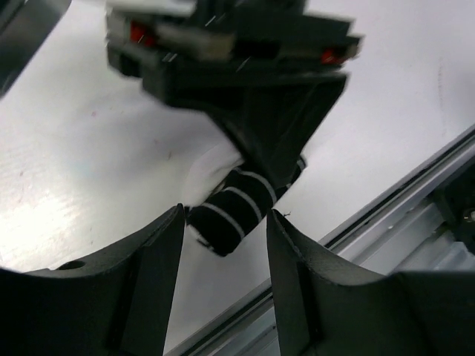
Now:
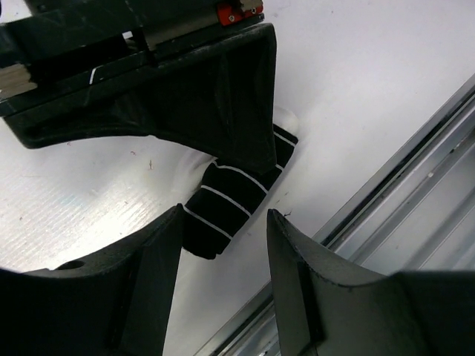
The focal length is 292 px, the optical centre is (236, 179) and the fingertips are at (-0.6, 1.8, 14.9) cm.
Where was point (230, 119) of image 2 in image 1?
[285, 135]
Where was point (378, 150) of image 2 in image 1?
[357, 196]
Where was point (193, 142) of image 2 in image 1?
[256, 144]
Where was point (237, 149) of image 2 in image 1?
[272, 161]
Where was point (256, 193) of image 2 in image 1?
[270, 204]
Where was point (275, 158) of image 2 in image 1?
[290, 178]
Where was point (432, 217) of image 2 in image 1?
[387, 262]
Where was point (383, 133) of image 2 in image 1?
[363, 183]
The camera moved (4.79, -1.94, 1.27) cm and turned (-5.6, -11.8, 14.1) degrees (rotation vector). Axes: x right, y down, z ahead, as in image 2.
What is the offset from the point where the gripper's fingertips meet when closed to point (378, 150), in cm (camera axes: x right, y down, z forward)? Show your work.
Same point in image 1: (357, 196)
Lens distortion: small
Without the rotation = (357, 196) rotated by (5.6, 11.8, -14.1) degrees = (432, 126)
Shift in x = 432 - 378 = 54 px
Pixels from centre = 432 - 236 = 196 px
Depth = (focal length * move right - pixels from centre * move ahead) / shift = (292 * 4.79 - 196 * 1.27) / 54 = (1398.68 - 248.92) / 54 = 1149.76 / 54 = 21.3 cm
Right of the camera ≈ 10.5 cm
Down from the camera ≈ -2.2 cm
Offset = (right, down, depth) - fingertips = (10.5, -2.2, 21.3) - (-0.6, 1.8, 14.9) = (11.1, -4.0, 6.4) cm
Between the fingers? no
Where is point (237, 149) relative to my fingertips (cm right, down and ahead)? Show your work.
Same point in image 1: (272, 161)
Lens distortion: small
Without the rotation = (272, 161) rotated by (5.6, 11.8, -14.1) degrees = (326, 114)
Shift in x = 326 - 237 = 89 px
Pixels from centre = 326 - 236 = 90 px
Depth = (focal length * move right - pixels from centre * move ahead) / shift = (292 * 4.79 - 90 * 1.27) / 89 = (1398.68 - 114.3) / 89 = 1284.38 / 89 = 14.4 cm
Right of the camera = (x - centre x) * depth / focal length = (237 - 236) * 14.4 / 292 = 0.0 cm
Down from the camera = (y - centre y) * depth / focal length = (149 - 179) * 14.4 / 292 = -1.5 cm
Offset = (right, down, depth) - fingertips = (0.0, -1.5, 14.4) - (-0.6, 1.8, 14.9) = (0.6, -3.3, -0.5) cm
Between the fingers? no
